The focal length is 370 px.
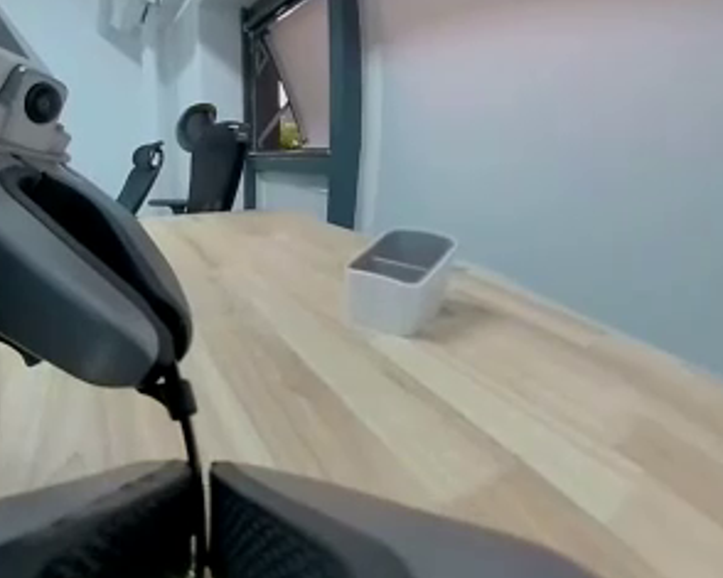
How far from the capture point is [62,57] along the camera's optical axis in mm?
1997

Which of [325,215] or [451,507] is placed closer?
[451,507]

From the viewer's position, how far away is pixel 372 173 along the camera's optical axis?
149.5 centimetres

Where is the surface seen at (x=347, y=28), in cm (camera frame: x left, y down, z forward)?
(-1.9, -98.9, 130.2)

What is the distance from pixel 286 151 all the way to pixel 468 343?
1671 mm

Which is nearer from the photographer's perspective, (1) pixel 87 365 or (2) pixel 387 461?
(1) pixel 87 365

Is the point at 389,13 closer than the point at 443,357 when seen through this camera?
No

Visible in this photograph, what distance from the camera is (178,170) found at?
2451mm

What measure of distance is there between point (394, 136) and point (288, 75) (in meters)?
0.985

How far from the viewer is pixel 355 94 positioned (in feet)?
4.595

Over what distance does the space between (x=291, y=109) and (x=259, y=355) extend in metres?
2.003

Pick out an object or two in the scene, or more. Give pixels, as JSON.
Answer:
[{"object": "thin dark wire-frame glasses", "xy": [190, 446]}]

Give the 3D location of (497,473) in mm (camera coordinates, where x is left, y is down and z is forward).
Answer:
(-98, 121, 254)

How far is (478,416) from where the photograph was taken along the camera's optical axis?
31.1cm

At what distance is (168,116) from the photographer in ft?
8.160

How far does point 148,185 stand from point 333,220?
1075 millimetres

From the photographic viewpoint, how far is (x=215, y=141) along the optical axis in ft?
3.889

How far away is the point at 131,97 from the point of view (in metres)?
2.445
